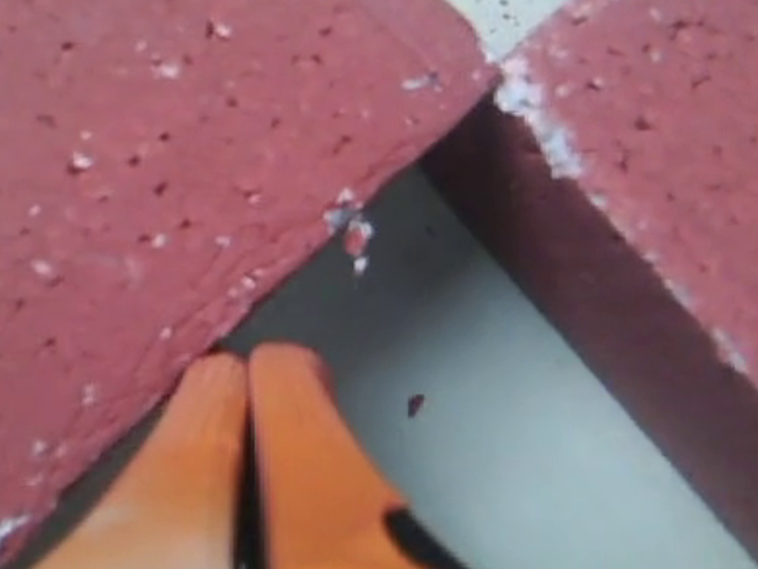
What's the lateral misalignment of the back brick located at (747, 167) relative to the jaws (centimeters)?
Right 6.3 cm.
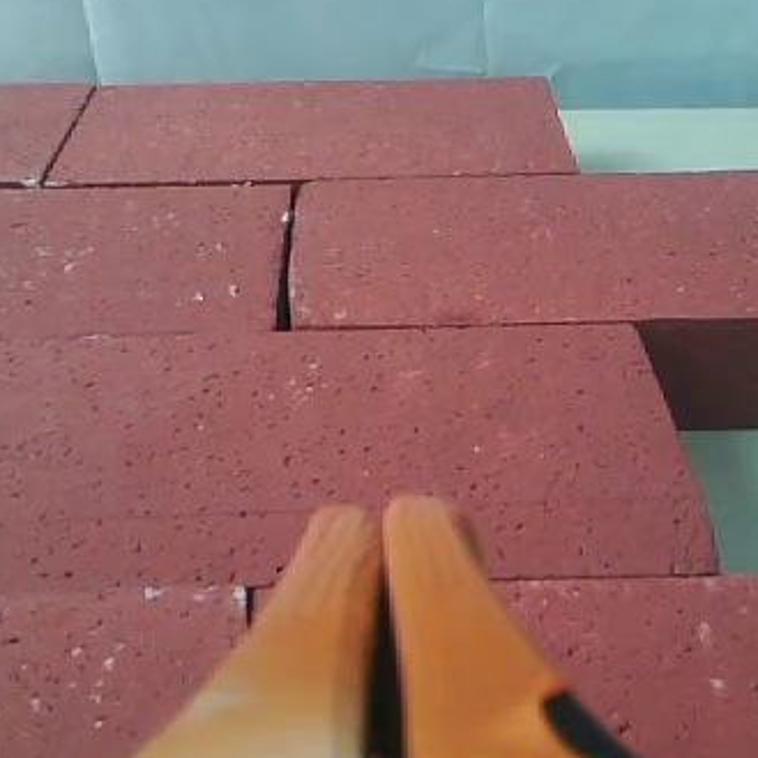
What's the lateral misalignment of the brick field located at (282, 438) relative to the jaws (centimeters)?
Left 3.2 cm.
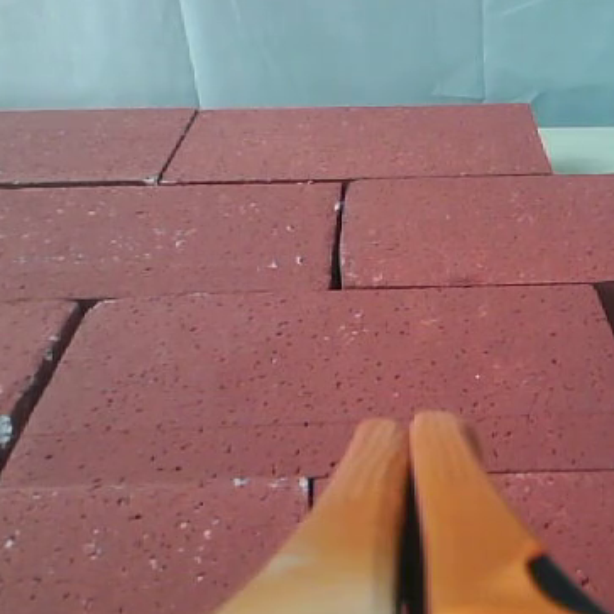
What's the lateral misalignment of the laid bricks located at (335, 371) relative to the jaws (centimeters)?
Left 3.2 cm.
